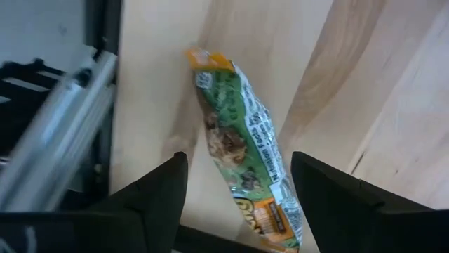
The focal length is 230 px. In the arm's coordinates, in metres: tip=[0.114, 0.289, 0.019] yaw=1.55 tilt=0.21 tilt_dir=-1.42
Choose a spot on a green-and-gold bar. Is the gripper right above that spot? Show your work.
Green-and-gold bar: at (245, 158)
Going straight down, the gripper lands at: (246, 157)
Offset right in the picture ≈ -0.001 m
Offset up in the picture ≈ -0.001 m
Picture right, in the arm's axes = (cos(yaw), sin(yaw)) = (cos(1.55), sin(1.55)) = (0.021, 1.000)
Picture up, in the arm's axes = (-sin(yaw), cos(yaw)) = (-1.000, 0.021)
Move = offset right * picture right + offset up * picture up = -0.001 * (0.021, 1.000) + (-0.001) * (-1.000, 0.021) = (0.001, -0.001) m
Goal = tip + move = (0.114, 0.289) + (0.001, -0.001) = (0.115, 0.288) m
Length of the move = sqrt(0.001^2 + (-0.001)^2) = 0.001 m
Lined up (within 0.02 m)? 0.001 < 0.02, so yes
